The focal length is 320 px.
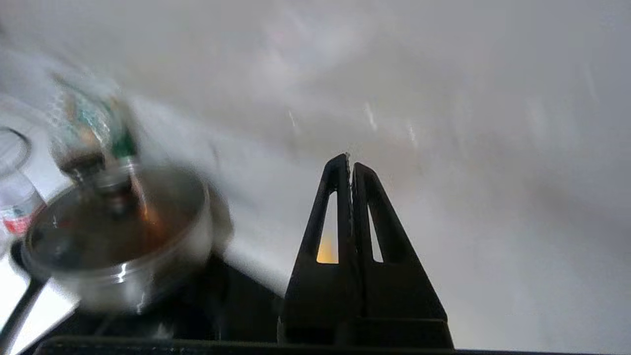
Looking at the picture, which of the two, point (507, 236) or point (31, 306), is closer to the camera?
point (507, 236)

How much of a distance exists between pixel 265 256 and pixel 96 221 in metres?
0.269

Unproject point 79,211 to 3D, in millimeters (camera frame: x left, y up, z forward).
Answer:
(371, -49, 499)

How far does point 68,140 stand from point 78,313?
1.130ft

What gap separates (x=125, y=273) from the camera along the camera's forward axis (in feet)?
1.415

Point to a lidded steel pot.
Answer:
[118,241]

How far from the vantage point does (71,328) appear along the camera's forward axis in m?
0.477

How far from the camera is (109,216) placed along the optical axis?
49.1 centimetres

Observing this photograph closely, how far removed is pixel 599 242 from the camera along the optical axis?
32.1cm

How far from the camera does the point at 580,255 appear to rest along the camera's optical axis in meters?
0.337

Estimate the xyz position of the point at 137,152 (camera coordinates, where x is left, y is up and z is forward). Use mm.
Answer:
(359, 57, 643)

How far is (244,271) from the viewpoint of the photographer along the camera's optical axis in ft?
1.806

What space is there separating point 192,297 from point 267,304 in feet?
0.416

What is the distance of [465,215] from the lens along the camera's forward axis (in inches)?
14.64

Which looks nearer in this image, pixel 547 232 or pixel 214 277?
pixel 547 232

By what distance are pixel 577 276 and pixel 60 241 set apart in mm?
670

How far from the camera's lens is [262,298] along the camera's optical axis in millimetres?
511

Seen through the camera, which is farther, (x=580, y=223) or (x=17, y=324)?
(x=17, y=324)
